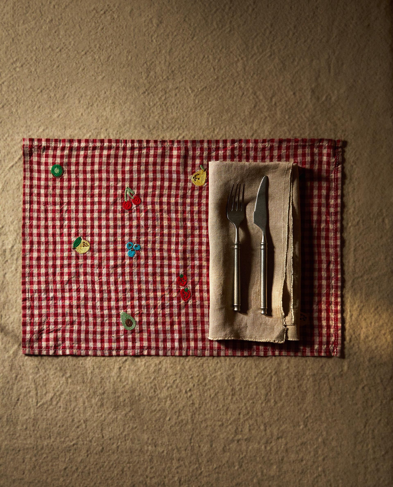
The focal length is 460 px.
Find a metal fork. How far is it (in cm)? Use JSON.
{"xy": [236, 220], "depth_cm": 70.2}
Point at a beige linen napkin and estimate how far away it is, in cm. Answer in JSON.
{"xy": [251, 253], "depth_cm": 70.6}
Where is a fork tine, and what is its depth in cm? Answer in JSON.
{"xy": [229, 198], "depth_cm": 70.4}
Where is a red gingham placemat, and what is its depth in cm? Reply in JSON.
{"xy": [165, 243], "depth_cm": 72.0}
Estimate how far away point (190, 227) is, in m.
0.722
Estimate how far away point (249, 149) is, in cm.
71.9
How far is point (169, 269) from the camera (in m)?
0.719
